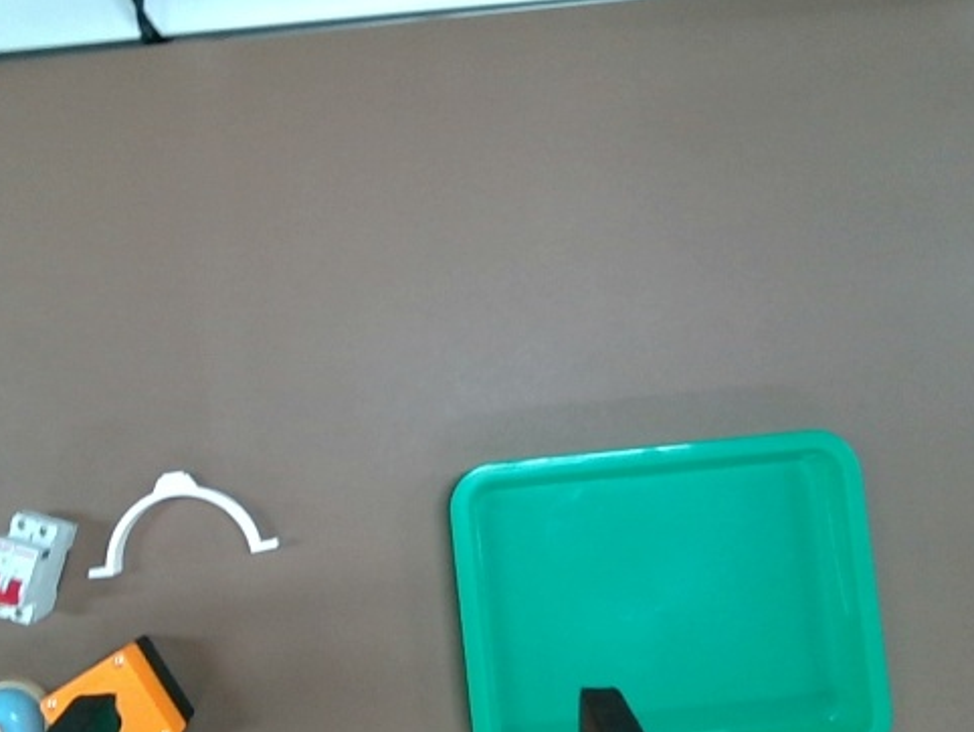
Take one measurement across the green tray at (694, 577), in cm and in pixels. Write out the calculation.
True size ≈ 33.5 cm
Edges: (463, 636), (873, 590)
Size in pixels = √((873 - 463)² + (636 - 590)²) = 413 px
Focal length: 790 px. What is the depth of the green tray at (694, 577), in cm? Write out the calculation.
Distance from the camera = focal length × true size / size in pixels = 790 × 33.5 / 413 = 64.1 cm
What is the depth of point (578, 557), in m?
0.644
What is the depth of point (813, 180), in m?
0.666
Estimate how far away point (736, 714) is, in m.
0.639
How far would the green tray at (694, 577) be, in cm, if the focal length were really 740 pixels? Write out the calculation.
Distance from the camera = focal length × true size / size in pixels = 740 × 33.5 / 413 = 60.0 cm
